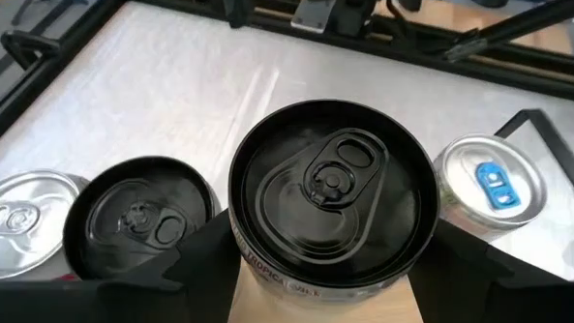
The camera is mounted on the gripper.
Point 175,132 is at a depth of 37.1 centimeters.
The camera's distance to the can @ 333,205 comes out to 8.0 centimeters.
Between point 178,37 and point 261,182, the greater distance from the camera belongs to point 178,37.
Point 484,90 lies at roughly 42.7 centimeters from the camera.
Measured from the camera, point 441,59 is 43.1 centimeters away.
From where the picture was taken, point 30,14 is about 168.4 centimeters away.
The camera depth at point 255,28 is 47.1 centimeters.
